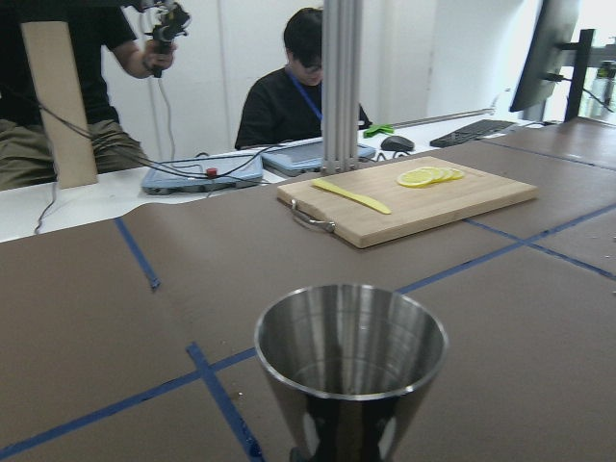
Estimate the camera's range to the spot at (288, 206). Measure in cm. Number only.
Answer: 67.3
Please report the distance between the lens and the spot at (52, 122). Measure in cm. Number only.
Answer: 94.7
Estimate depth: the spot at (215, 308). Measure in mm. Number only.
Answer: 427
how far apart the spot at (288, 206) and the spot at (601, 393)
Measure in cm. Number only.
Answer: 45.6
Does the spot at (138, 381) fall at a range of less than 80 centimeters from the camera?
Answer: Yes.
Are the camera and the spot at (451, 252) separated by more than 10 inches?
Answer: Yes.
